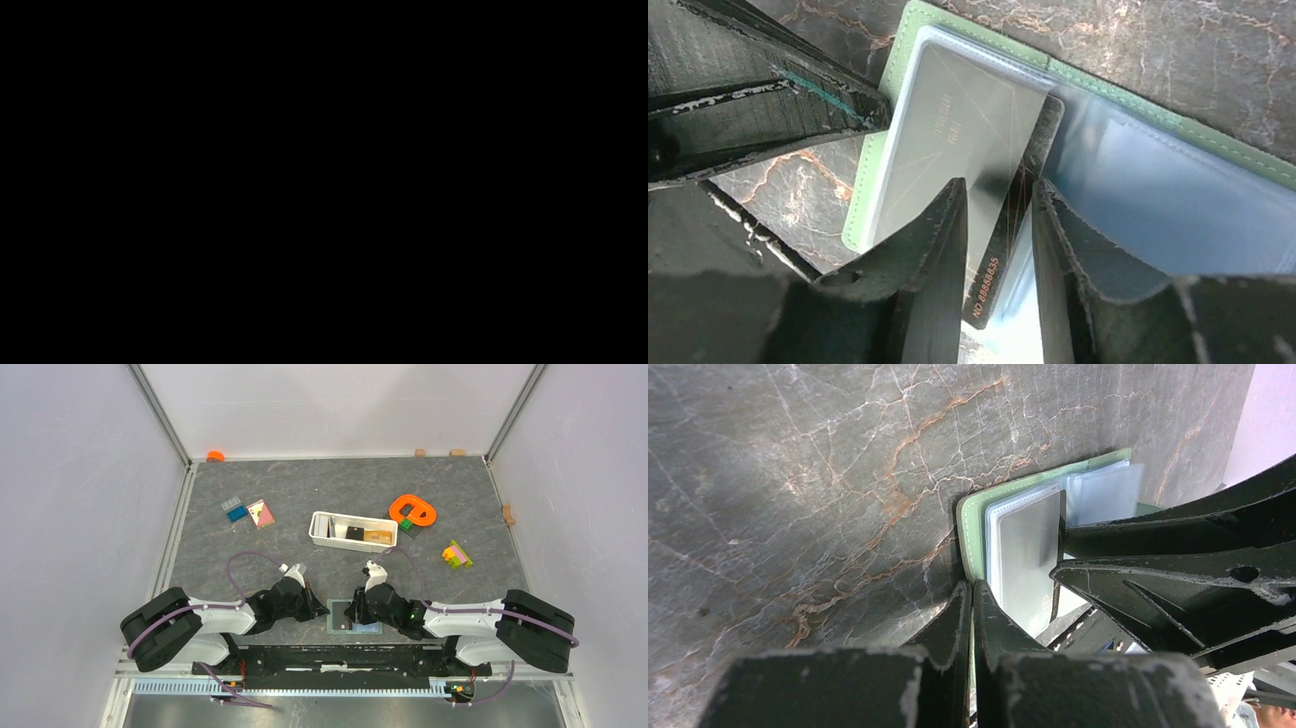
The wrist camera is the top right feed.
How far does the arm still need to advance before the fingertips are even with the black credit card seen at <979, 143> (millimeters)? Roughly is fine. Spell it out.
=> Fourteen millimetres
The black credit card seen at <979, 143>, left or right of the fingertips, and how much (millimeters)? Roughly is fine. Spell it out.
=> Left: six millimetres
